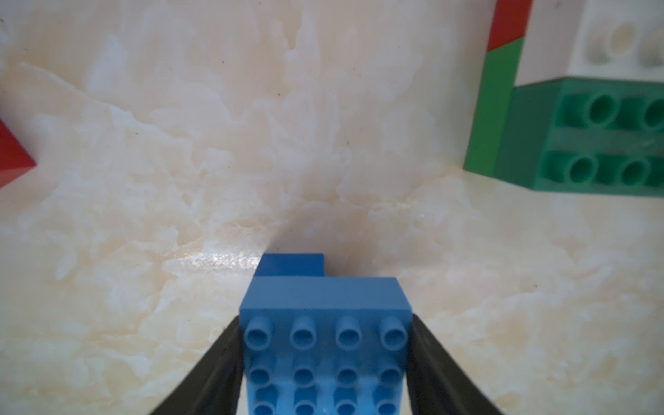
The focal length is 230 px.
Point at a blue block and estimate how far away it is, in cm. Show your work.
Pixel: (326, 330)
Endpoints: (244, 345), (406, 345)
Span in the image = 406 - 244 = 162 px
Actual span ≈ 5.5 cm
Depth = focal length × actual span / span in the image = 230 × 5.5 / 162 = 7.8 cm
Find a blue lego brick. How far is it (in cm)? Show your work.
Pixel: (277, 264)
Endpoints: (258, 264), (324, 265)
Span in the image = √((324 - 258)² + (265 - 264)²) = 66 px
Actual span ≈ 3.0 cm
Depth = focal length × actual span / span in the image = 230 × 3.0 / 66 = 10.5 cm
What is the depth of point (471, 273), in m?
0.123
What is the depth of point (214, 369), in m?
0.068
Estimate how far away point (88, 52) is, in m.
0.090
